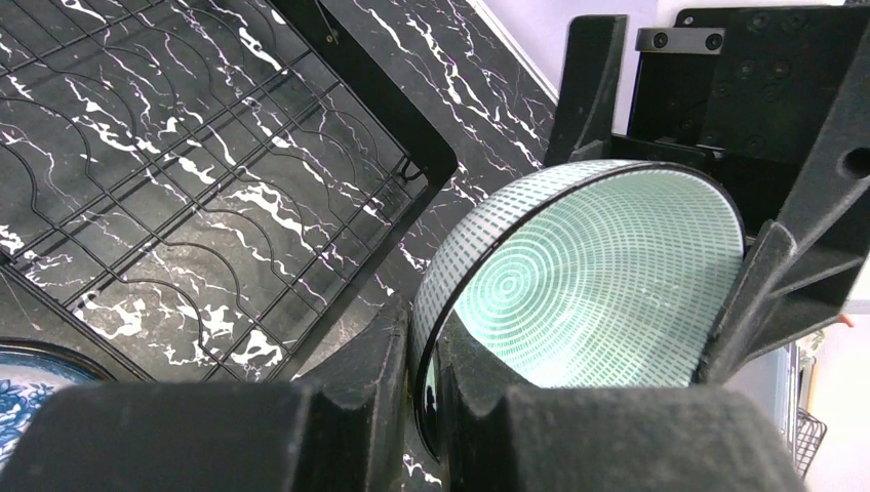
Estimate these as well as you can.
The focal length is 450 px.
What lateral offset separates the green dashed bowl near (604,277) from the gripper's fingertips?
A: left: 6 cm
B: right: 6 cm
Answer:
B
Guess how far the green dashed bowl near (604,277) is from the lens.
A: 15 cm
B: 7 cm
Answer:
A
